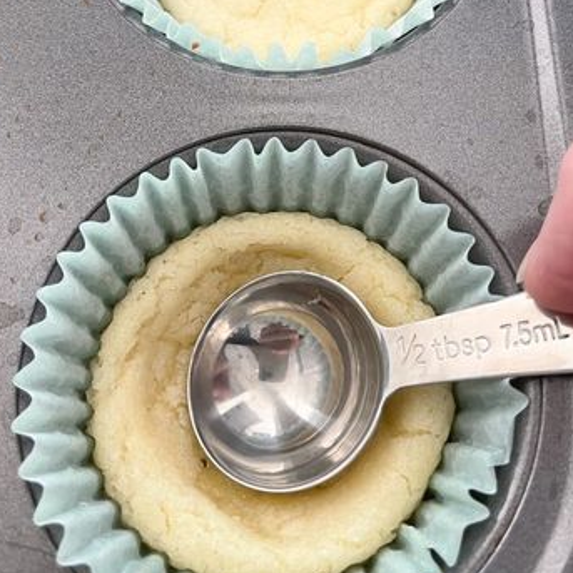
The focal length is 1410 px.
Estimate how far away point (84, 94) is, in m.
0.21
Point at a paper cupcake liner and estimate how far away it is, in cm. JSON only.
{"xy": [94, 309], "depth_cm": 20.1}
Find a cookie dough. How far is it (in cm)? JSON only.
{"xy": [172, 450], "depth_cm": 19.7}
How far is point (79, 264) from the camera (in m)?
0.20
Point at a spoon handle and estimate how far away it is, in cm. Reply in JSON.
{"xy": [508, 348], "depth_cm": 18.0}
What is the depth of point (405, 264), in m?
0.21
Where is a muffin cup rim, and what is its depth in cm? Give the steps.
Pixel: (169, 177)
Opposite edges: (39, 523), (354, 152)
Size in the image = √((354 − 39)² + (523 − 152)²) = 487 px
Physical size ≈ 7.0 cm
Depth = focal length × physical size ÷ size in the image = 1410 × 7.0 ÷ 487 = 20.3 cm
